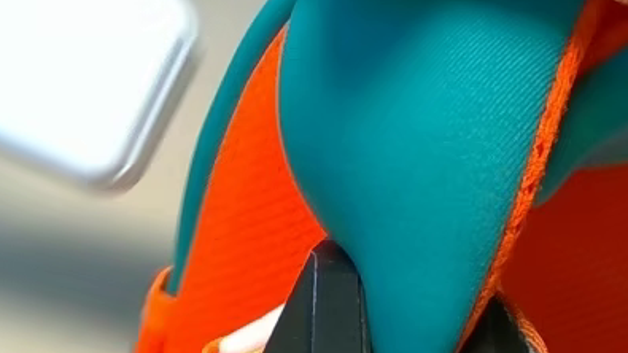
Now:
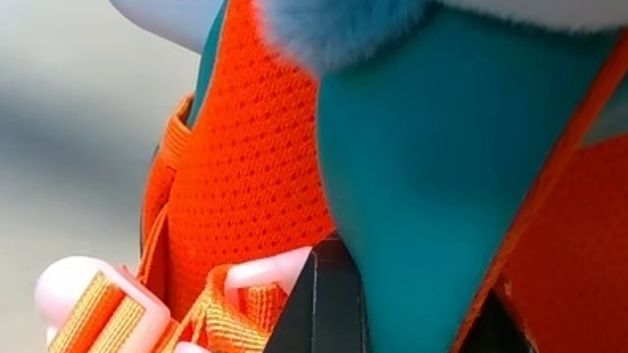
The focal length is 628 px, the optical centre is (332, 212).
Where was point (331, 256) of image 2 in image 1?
on the gripper
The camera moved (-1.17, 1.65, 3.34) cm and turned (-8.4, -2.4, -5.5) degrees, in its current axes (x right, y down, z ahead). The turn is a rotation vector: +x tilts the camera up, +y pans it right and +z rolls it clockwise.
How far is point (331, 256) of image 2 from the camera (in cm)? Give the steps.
In image 1: it moves with the camera, so can't triangulate
Estimated depth ≈ 10.7 cm
